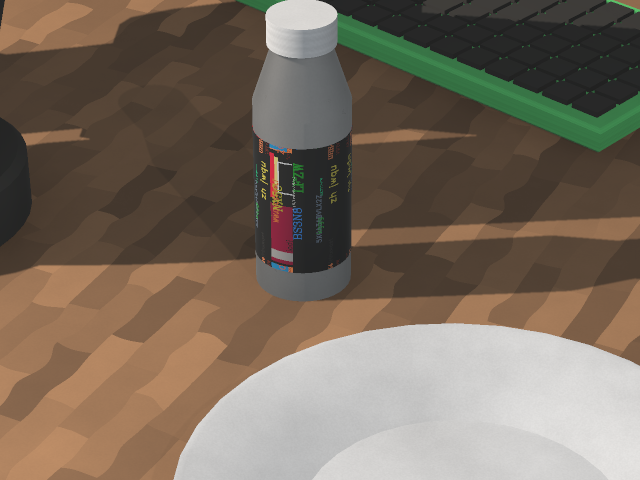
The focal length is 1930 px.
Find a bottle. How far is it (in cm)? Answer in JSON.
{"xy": [302, 156], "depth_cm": 81.8}
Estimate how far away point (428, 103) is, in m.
1.015
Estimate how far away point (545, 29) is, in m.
1.050
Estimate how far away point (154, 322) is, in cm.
84.4
